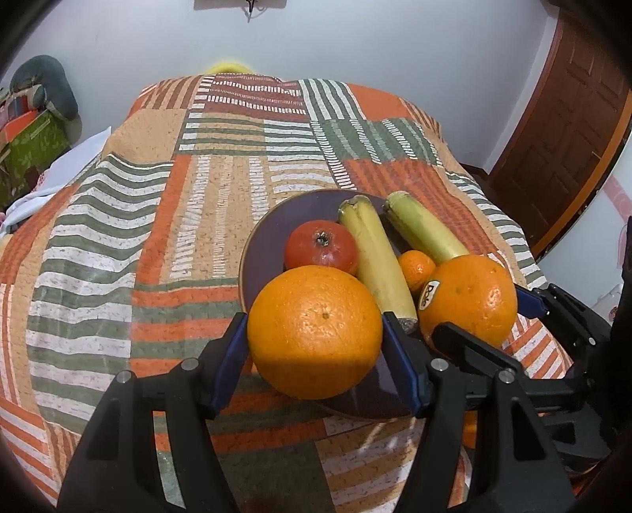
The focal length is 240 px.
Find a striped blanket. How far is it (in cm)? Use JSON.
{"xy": [121, 275], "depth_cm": 13.8}
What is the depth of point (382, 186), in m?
0.282
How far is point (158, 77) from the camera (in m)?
0.731
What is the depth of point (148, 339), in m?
0.122
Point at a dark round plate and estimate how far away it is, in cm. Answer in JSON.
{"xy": [374, 399], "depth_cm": 12.5}
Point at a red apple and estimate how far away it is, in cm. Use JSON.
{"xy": [319, 243], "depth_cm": 14.0}
